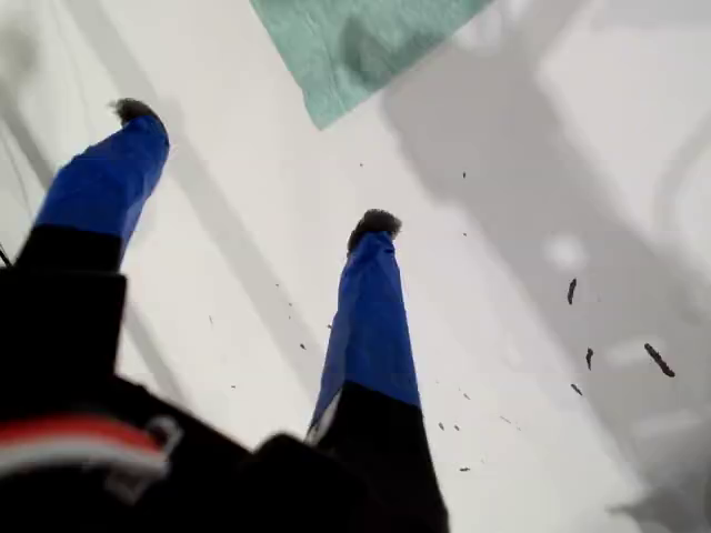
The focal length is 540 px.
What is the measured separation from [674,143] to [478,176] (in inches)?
2.68

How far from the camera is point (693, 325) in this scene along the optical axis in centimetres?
20.2

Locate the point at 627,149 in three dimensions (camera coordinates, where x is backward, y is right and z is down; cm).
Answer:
(-18.9, 9.4, -4.0)

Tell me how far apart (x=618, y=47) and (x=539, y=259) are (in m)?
0.082

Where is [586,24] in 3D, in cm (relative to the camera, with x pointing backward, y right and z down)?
(-17.9, 7.6, -7.9)

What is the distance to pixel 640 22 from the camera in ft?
0.561

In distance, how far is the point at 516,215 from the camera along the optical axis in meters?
0.220

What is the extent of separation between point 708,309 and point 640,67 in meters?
0.089

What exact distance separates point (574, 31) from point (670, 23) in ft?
0.091

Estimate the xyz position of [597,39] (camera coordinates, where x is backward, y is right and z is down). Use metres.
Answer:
(-0.179, 0.080, -0.074)

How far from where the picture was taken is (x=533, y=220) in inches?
8.53

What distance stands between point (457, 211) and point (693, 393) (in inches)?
4.53

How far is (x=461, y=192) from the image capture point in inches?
8.95

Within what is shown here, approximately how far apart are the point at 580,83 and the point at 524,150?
3.0cm

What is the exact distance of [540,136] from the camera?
0.202m

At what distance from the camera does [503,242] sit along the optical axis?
227mm

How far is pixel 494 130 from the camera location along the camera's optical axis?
20.9 centimetres

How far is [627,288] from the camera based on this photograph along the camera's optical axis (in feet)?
0.686
